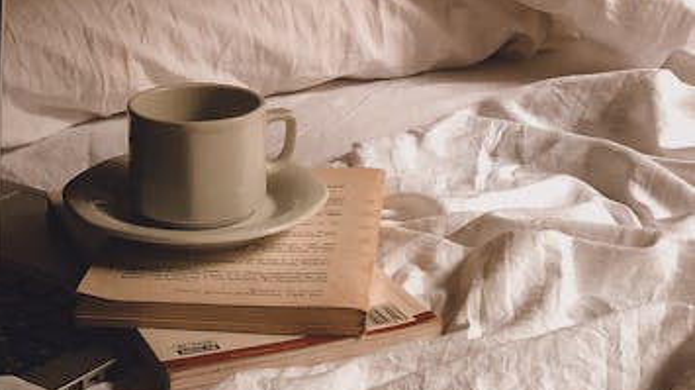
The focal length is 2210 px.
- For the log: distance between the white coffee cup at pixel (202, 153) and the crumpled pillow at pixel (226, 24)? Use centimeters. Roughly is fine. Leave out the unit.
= 41
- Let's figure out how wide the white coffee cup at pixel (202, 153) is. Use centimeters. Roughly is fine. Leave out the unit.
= 9
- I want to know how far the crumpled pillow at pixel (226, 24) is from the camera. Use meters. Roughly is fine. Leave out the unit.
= 1.72
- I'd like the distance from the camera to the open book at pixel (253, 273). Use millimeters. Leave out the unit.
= 1314
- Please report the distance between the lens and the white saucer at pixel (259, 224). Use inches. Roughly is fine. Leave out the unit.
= 53
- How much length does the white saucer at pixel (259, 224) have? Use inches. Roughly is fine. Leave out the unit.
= 6
